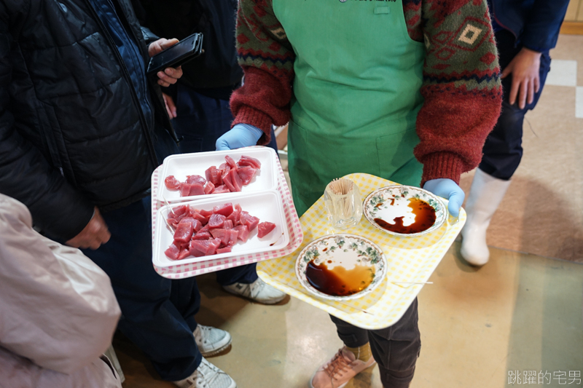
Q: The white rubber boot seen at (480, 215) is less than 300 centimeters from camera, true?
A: yes
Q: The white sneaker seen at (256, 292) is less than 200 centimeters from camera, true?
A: yes
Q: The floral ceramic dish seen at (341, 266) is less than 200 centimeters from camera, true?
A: yes
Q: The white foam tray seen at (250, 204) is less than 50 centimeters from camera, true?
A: no
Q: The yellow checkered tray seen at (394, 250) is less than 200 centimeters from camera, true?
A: yes
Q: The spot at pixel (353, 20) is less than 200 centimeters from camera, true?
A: yes
